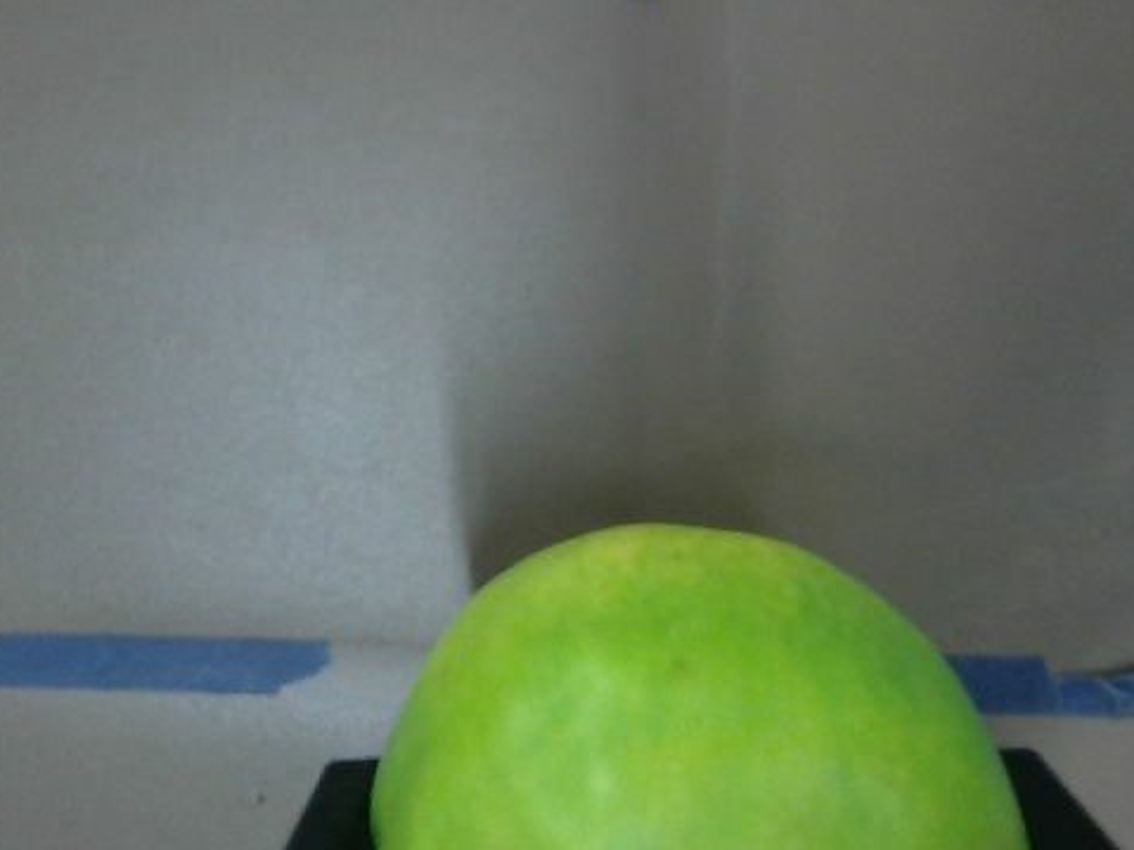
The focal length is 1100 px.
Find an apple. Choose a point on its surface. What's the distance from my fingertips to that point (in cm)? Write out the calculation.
Where the fingertips would meet: pixel (675, 792), depth ≈ 16.0 cm
Apple: pixel (675, 749), depth ≈ 11.9 cm
Forward = object depth − fingertip depth = 11.9 − 16.0 = -4.1 cm
Right of the fingertips ≈ -0.3 cm
Down from the fingertips ≈ -1.9 cm
Distance = √(forward² + right² + down²) = √((-4.1)² + (-0.3)² + (-1.9)²) = 4.5 cm
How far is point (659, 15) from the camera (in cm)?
14.4
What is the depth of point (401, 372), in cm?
16.0
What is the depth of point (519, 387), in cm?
15.9
